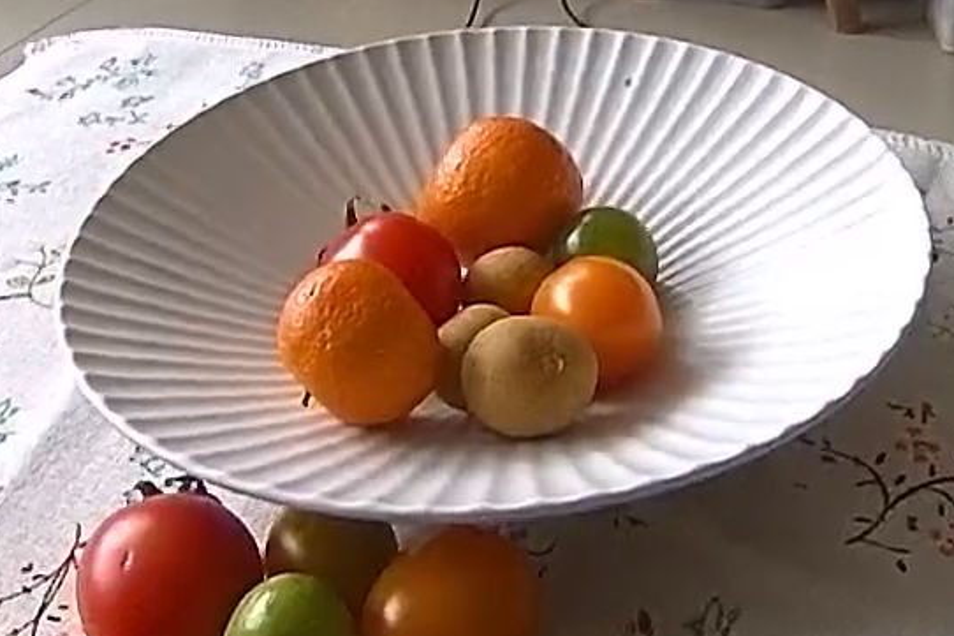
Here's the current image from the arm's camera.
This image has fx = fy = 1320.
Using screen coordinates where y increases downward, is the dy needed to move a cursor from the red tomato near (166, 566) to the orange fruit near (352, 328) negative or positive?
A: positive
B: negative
B
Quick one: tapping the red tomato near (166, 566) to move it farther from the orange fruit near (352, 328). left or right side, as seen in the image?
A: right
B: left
A
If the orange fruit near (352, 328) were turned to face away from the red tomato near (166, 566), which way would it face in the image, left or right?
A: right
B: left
A
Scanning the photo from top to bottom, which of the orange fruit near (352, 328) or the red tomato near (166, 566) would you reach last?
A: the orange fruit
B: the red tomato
B
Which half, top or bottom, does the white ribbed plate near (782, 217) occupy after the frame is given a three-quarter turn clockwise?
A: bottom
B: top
B
